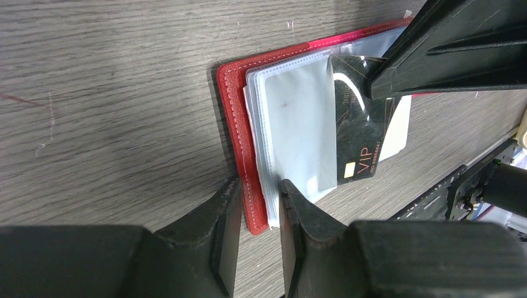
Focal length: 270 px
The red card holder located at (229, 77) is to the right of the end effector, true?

no

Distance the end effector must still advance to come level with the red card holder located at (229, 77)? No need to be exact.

Estimated 2 centimetres.

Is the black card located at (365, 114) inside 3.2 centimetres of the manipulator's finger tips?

no

